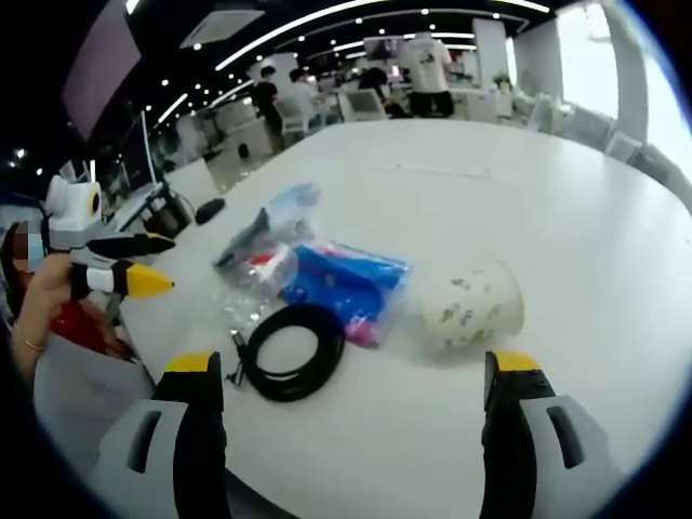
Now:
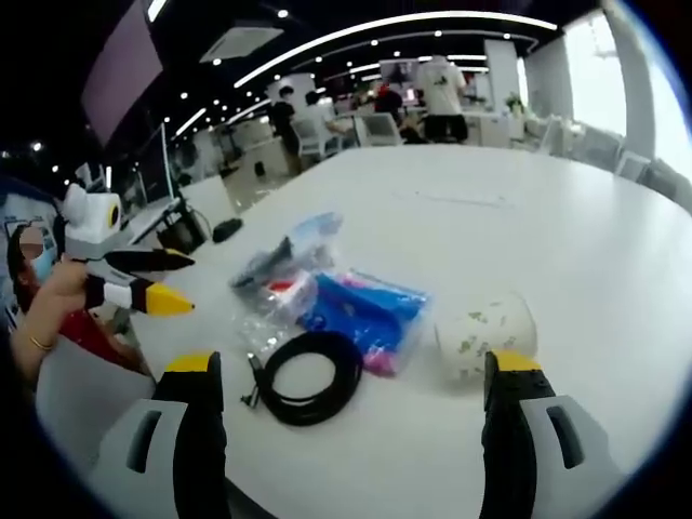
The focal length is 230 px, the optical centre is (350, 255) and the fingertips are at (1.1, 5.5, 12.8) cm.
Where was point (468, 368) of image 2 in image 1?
[453, 337]
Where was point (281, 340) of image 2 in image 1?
[263, 314]
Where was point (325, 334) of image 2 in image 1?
[307, 306]
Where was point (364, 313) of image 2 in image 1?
[346, 283]
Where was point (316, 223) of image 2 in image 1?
[293, 194]
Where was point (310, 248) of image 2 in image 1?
[289, 220]
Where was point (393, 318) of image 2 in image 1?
[374, 287]
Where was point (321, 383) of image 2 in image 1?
[304, 356]
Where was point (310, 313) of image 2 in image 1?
[292, 285]
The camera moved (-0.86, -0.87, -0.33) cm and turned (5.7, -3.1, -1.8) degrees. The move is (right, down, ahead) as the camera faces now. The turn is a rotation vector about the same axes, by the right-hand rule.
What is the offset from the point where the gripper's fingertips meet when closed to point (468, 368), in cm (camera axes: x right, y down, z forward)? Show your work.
In image 1: (453, 337)
Lens distortion: too large to triangulate
Depth by eye ≈ 14.5 cm
Right of the camera ≈ 9.1 cm
Down from the camera ≈ 8.7 cm
From the fingertips = (right, down, depth) − fingertips = (9.1, 8.7, 14.5) − (1.1, 5.5, 12.8) = (8.0, 3.2, 1.7) cm
Between the fingers? no
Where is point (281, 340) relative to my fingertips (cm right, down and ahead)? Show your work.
In image 1: (263, 314)
Lens distortion: small
Corrected for the turn = (263, 314) rotated by (-5.7, 3.1, 1.8) degrees = (272, 335)
Disparity in x = 272 − 281 = -9 px, too small to triangulate
Depth by eye ≈ 25.2 cm
Right of the camera ≈ -8.2 cm
Down from the camera ≈ 10.1 cm
From the fingertips = (right, down, depth) − fingertips = (-8.2, 10.1, 25.2) − (1.1, 5.5, 12.8) = (-9.3, 4.6, 12.4) cm
Between the fingers? no
